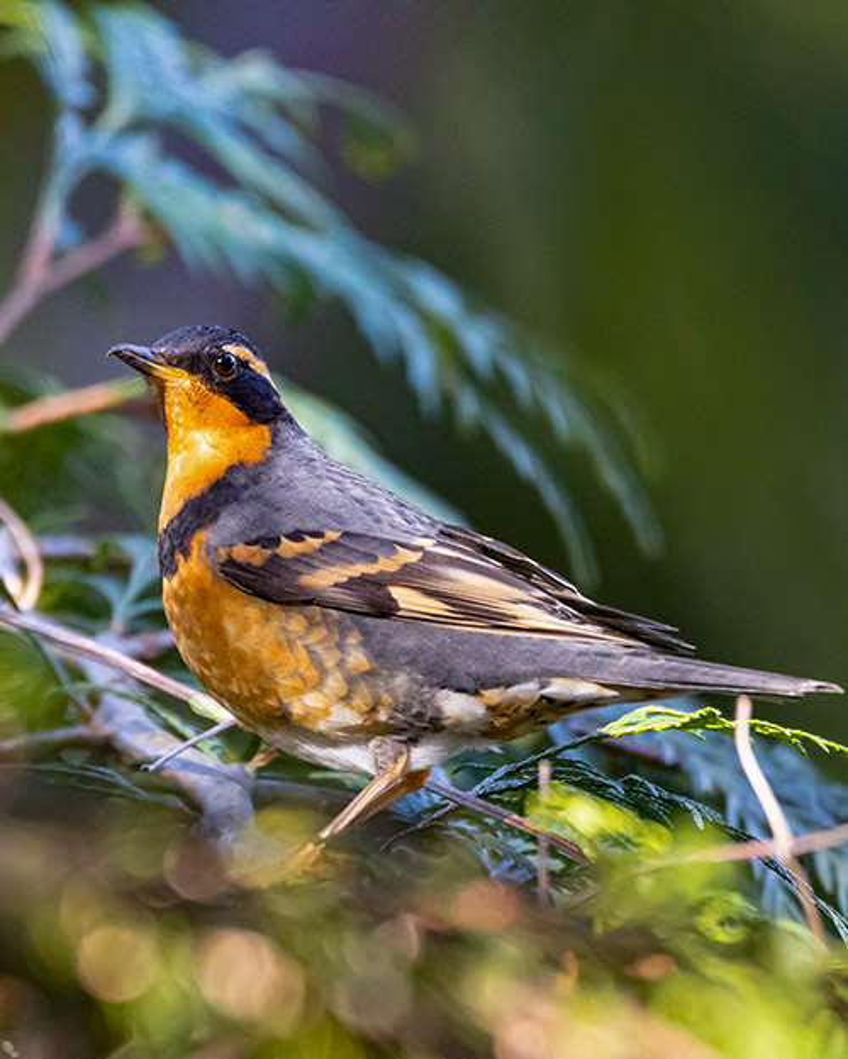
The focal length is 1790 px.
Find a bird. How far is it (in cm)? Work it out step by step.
Location: (368, 595)
Endpoints: (109, 351), (836, 692)
Span in the image = √((836 − 109)² + (692 − 351)²) = 803 px
Real span ≈ 24.6 cm
Depth = focal length × real span / span in the image = 1790 × 24.6 / 803 = 54.8 cm
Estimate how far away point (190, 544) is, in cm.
57.3
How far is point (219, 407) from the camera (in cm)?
60.7
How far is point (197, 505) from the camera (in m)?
0.588
